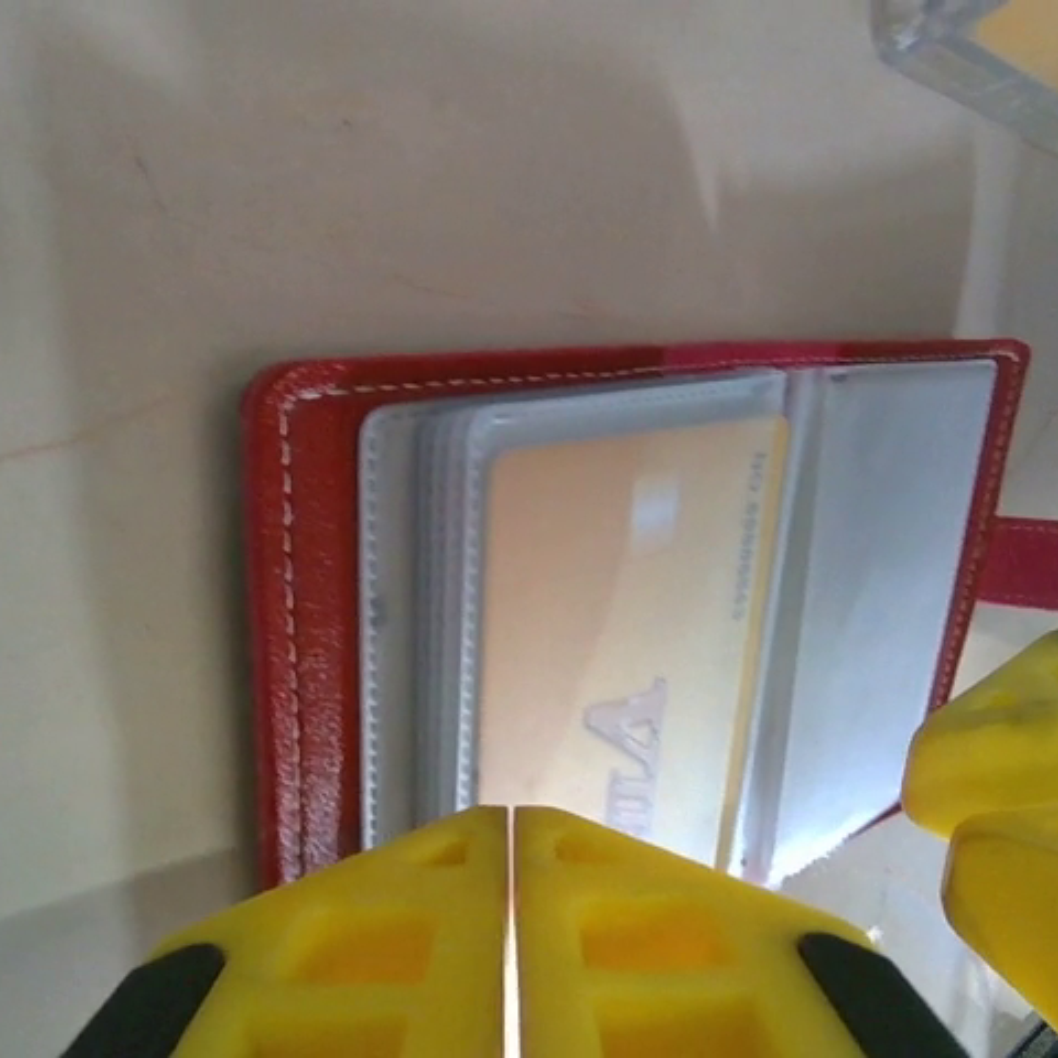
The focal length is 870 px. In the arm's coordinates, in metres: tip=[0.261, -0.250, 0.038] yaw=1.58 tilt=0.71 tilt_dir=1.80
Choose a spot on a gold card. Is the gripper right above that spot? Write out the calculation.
Gold card: at (616, 642)
Going straight down, the gripper lands at: (453, 805)
Error right in the image ≈ 0.025 m
Error up in the image ≈ 0.014 m
Image right, in the arm's axes = (cos(yaw), sin(yaw)) = (cos(1.58), sin(1.58)) = (-0.009, 1.000)
Image up, in the arm's axes = (-sin(yaw), cos(yaw)) = (-1.000, -0.009)
Move = error right × image right + error up × image up = 0.025 × (-0.009, 1.000) + 0.014 × (-1.000, -0.009) = (-0.014, 0.025) m
Target = tip + move = (0.261, -0.250) + (-0.014, 0.025) = (0.247, -0.225) m
Length of the move = √((-0.014)² + 0.025²) = 0.029 m
Lined up (within 0.02 m)? 0.029 ≥ 0.02, so no
